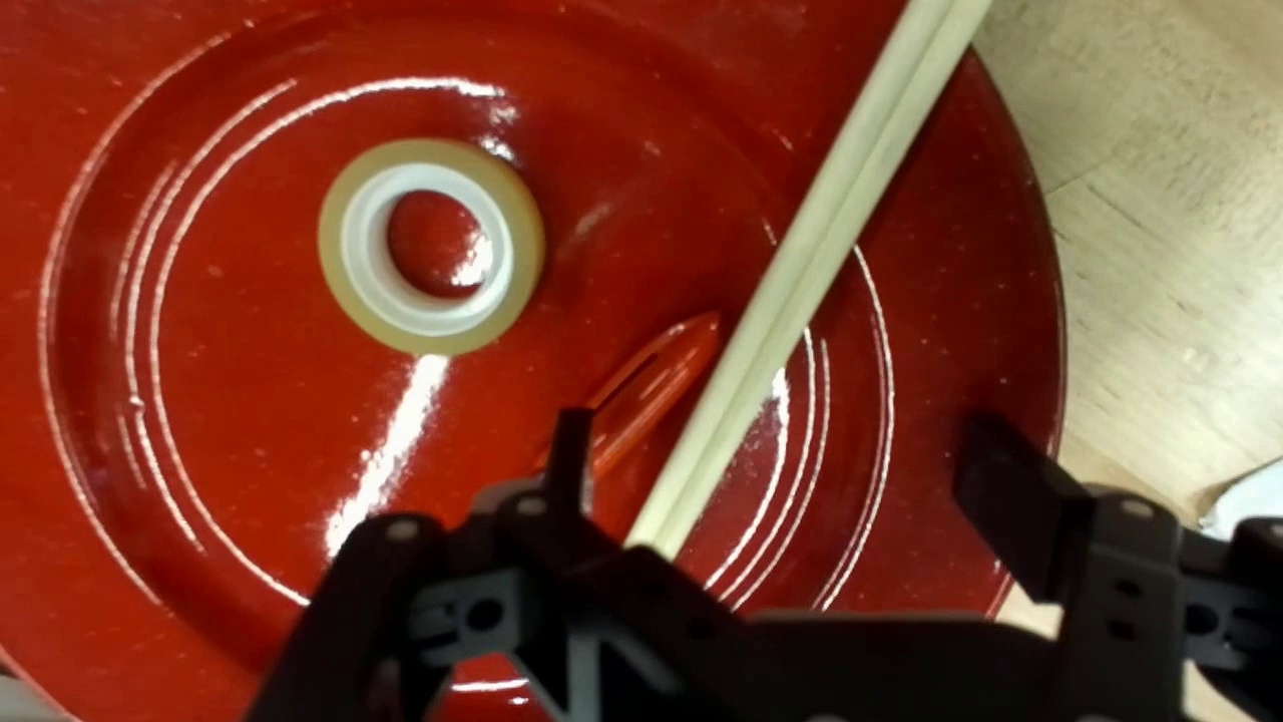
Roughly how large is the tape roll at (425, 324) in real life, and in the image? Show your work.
Physical size ~ 4.6 cm
Edge pixels: (319, 247), (543, 247)
Size in pixels = 543 - 319 = 224 px
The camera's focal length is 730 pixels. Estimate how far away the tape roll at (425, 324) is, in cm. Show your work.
Distance = focal length * physical size / size in pixels = 730 * 4.6 / 224 = 15.0 cm
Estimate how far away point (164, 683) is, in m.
0.184
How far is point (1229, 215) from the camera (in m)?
0.164
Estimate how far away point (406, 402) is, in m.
0.173
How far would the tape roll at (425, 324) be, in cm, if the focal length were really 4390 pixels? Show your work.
Distance = focal length * physical size / size in pixels = 4390 * 4.6 / 224 = 90.2 cm
